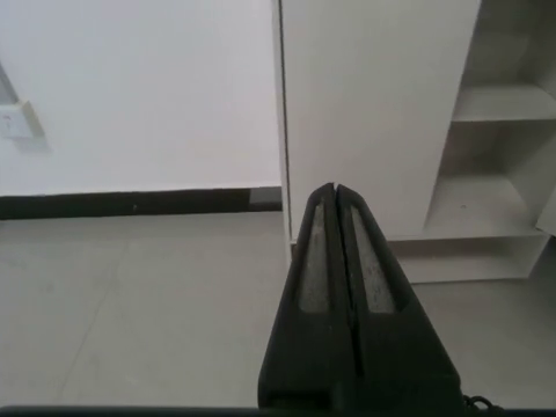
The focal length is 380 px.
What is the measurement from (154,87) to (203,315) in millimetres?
375

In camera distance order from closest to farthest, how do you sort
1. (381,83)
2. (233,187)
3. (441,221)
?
1. (381,83)
2. (441,221)
3. (233,187)

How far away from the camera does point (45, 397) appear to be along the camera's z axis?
0.513m

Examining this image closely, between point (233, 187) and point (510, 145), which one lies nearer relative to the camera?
point (510, 145)

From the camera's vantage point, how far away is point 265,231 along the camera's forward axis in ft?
2.383

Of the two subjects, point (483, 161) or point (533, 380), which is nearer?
point (533, 380)

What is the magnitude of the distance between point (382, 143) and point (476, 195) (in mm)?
248

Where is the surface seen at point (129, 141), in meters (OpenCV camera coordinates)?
(-0.262, -0.117, 0.685)

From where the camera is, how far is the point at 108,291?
64.0 centimetres

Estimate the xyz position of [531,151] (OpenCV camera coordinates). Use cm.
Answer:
(38.4, -8.7, 54.3)

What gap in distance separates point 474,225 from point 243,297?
37.7cm

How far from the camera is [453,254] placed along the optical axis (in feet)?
2.081

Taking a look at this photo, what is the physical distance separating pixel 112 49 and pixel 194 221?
325mm

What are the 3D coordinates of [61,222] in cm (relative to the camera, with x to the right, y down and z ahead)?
(-42.4, 2.9, 76.8)

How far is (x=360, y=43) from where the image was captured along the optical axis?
37.9cm

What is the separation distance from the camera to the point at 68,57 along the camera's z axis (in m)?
0.603

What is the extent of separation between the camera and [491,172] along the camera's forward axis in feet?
2.060

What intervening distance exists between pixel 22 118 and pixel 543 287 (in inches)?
35.74

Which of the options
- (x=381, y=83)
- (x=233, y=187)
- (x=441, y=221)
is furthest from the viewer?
(x=233, y=187)

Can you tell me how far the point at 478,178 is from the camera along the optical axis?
61.6cm

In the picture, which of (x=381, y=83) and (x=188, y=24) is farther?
(x=188, y=24)

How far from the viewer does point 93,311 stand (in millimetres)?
612

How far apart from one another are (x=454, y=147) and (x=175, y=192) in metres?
0.527
